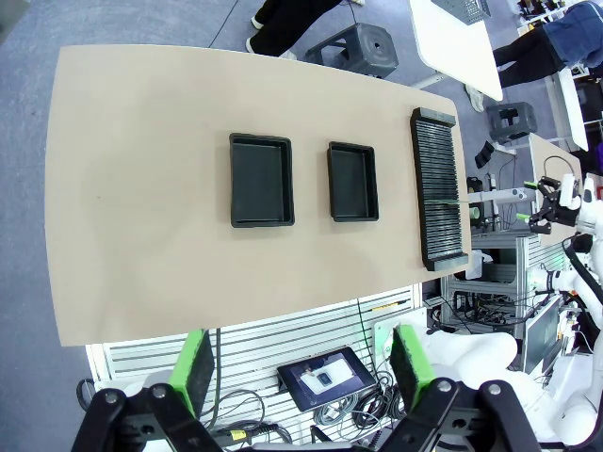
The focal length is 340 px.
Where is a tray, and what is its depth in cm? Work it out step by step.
Position in the image: (260, 159)
Opposite edges: (232, 180), (292, 180)
Span in the image = 292 - 232 = 60 px
Real span ≈ 12.8 cm
Distance = focal length × real span / span in the image = 340 × 12.8 / 60 = 72.5 cm
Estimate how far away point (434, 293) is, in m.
2.251
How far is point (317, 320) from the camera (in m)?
0.936
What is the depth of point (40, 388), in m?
1.089
